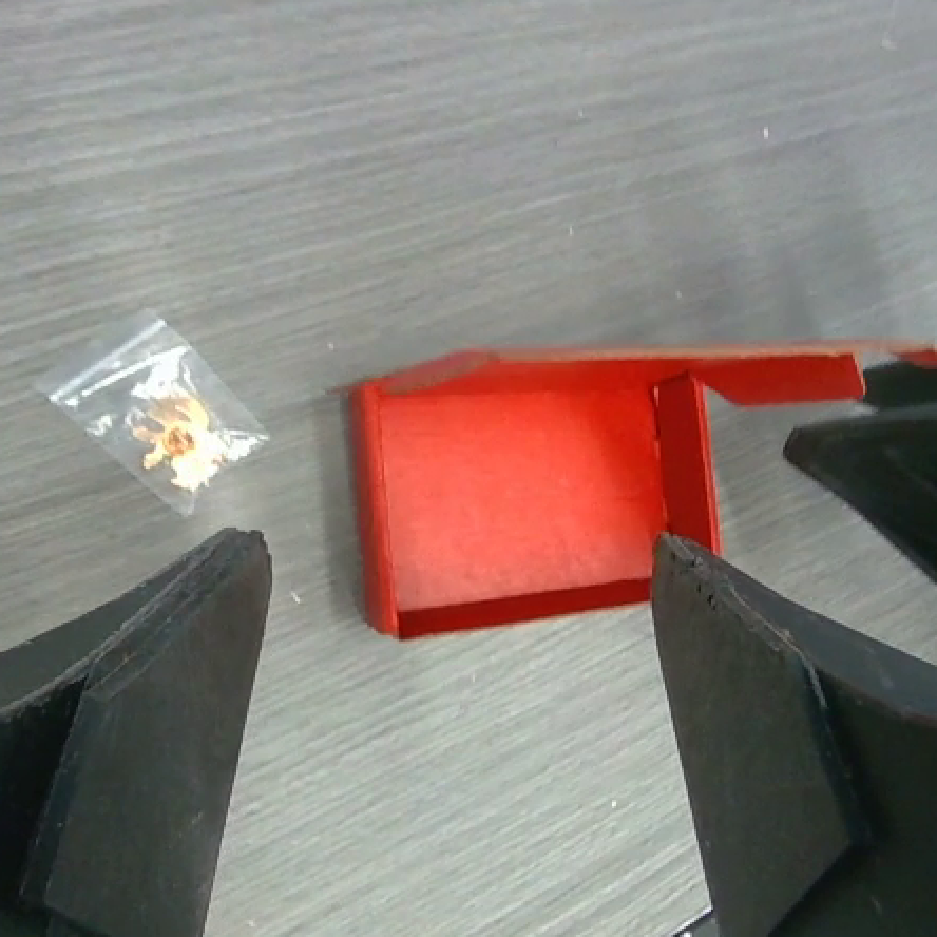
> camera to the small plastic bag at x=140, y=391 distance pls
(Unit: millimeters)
Estimated at 260 millimeters.
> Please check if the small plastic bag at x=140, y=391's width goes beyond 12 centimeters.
nope
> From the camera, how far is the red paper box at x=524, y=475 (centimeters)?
That's 31 centimeters.
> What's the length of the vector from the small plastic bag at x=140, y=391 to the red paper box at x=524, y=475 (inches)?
5 inches
